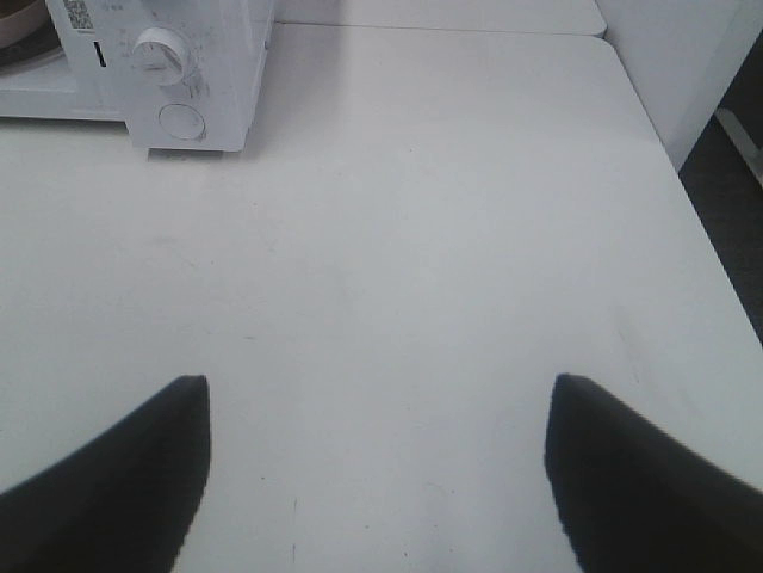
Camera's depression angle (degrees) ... 52
